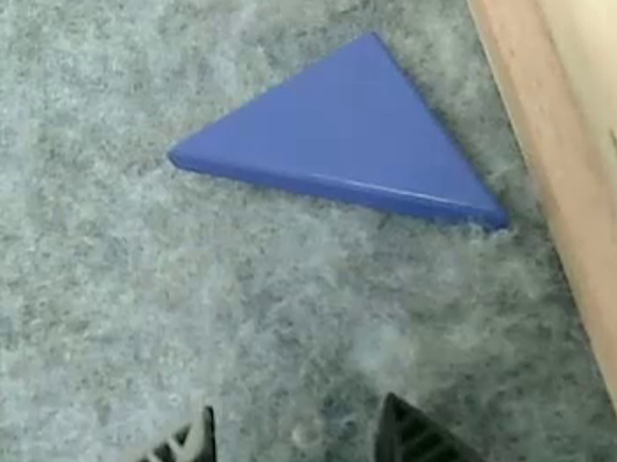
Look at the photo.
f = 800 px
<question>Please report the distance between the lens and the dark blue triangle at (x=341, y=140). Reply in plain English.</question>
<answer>From where the picture was taken, the dark blue triangle at (x=341, y=140) is about 16.4 centimeters away.</answer>
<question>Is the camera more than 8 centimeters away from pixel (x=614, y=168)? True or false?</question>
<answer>true</answer>
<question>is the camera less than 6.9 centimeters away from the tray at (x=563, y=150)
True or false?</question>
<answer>false</answer>
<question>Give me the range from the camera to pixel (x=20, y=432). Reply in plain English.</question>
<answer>Measured from the camera, pixel (x=20, y=432) is 15.8 centimeters away.</answer>
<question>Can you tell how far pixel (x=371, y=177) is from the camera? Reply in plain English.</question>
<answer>Pixel (x=371, y=177) is at a depth of 16.0 centimeters.</answer>
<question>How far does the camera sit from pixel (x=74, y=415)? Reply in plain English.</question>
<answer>Pixel (x=74, y=415) has a depth from the camera of 15.8 centimeters.</answer>
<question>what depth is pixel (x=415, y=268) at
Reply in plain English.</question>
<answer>The camera is separated from pixel (x=415, y=268) by 16.0 centimeters.</answer>
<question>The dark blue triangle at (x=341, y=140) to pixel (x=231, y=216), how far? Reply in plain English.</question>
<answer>A string stretched from the dark blue triangle at (x=341, y=140) to pixel (x=231, y=216) would measure 2.7 centimeters.</answer>
